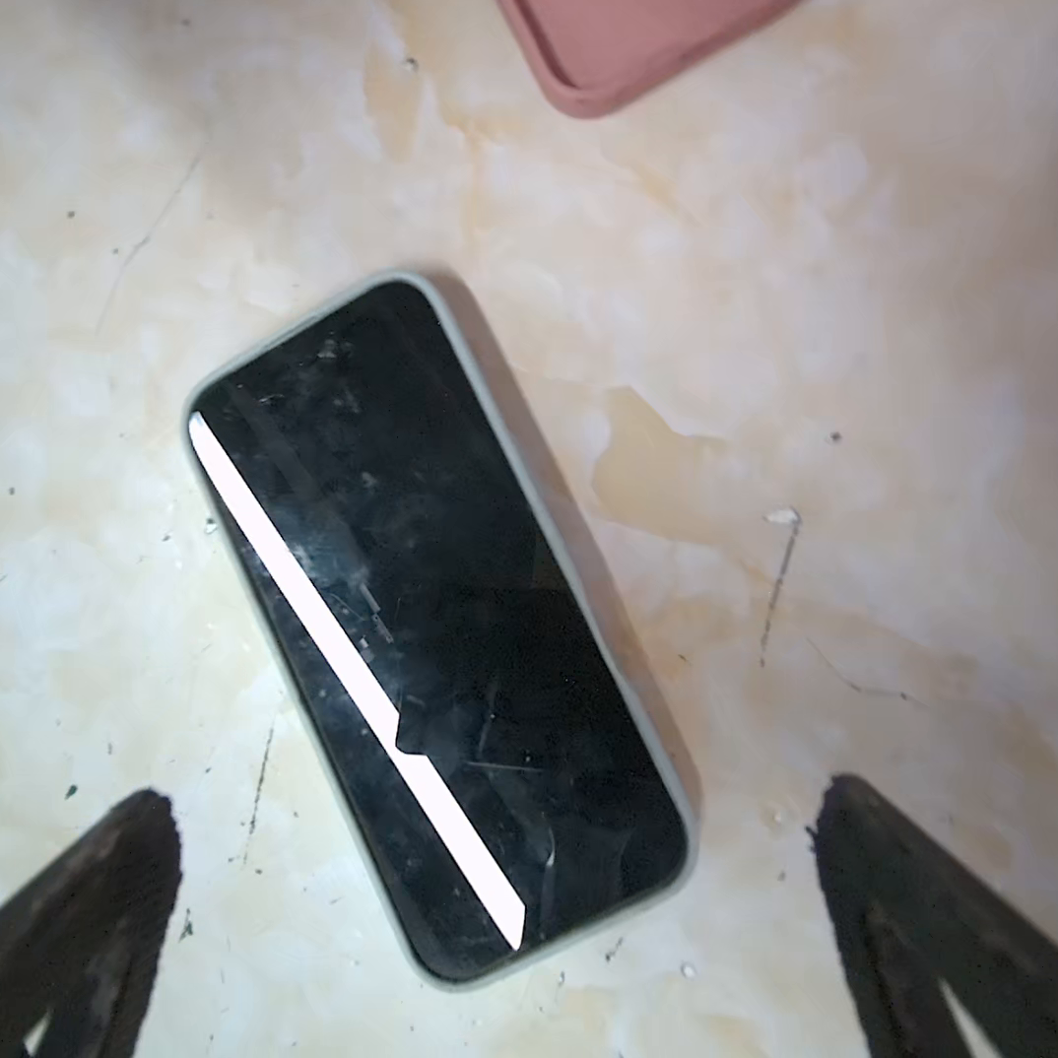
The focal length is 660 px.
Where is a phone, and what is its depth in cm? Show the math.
Position in the image: (496, 763)
Opposite edges: (295, 692), (568, 562)
Apparent size = √((568 - 295)² + (692 - 562)²) = 302 px
Physical size ≈ 7.2 cm
Depth = focal length × physical size / apparent size = 660 × 7.2 / 302 = 15.7 cm
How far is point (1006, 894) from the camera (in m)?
0.15
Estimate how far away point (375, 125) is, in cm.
17.5
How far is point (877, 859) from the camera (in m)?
0.08
